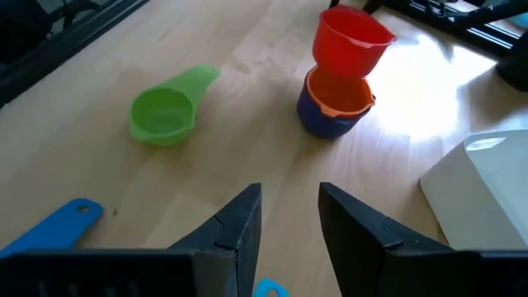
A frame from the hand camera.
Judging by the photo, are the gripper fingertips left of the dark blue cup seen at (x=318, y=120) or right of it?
left
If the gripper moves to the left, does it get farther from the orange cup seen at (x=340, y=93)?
yes
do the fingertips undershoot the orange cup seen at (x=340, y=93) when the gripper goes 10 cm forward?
yes
